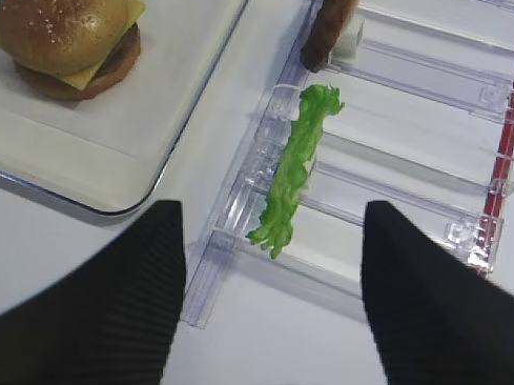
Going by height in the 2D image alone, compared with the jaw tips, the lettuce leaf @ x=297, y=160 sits higher.
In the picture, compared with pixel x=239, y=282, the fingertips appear higher.
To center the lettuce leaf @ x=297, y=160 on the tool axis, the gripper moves 1.3 centimetres to the right and 5.5 centimetres down.
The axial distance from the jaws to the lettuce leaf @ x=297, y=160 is 14.8 centimetres.
